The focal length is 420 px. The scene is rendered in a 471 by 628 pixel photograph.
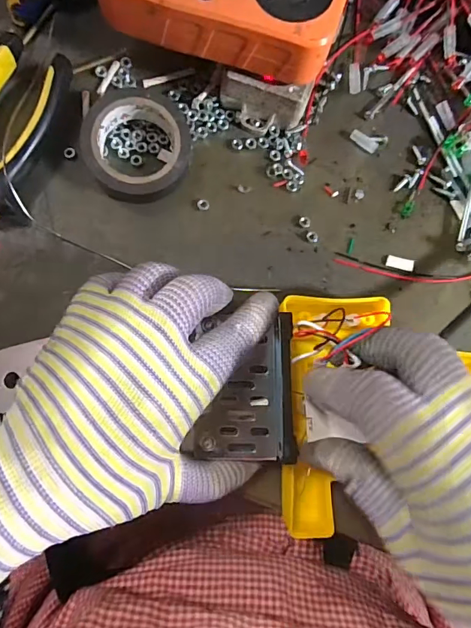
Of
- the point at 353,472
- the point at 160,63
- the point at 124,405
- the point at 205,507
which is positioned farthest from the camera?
the point at 205,507

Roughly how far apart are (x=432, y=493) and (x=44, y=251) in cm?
22.8

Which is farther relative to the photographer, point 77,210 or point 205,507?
point 205,507

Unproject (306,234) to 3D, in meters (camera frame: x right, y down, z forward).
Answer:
(0.044, -0.050, 0.270)

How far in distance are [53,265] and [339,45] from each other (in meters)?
0.24

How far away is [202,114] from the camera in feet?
0.88

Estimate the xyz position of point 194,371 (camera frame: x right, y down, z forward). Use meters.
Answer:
(-0.018, 0.025, 0.181)

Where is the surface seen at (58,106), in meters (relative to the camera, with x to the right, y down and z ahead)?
(-0.105, -0.123, 0.245)

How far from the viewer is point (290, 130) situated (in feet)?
0.90

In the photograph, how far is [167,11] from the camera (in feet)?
0.70

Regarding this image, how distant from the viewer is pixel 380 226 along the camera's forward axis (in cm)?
28.2

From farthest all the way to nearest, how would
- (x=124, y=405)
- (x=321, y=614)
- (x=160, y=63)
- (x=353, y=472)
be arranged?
(x=160, y=63) > (x=321, y=614) > (x=353, y=472) > (x=124, y=405)

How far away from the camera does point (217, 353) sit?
0.19 metres

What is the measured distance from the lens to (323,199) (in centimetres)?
27.6

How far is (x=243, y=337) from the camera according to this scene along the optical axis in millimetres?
202

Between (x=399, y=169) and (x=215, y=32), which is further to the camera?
(x=399, y=169)

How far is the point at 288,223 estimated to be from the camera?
27.1 centimetres

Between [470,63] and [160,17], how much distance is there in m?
0.21

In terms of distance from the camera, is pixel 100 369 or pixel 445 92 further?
pixel 445 92

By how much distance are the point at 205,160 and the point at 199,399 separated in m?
0.16

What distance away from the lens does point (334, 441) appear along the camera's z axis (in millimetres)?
209

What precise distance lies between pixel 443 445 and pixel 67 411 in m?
0.14

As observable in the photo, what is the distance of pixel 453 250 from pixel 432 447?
6.69 inches
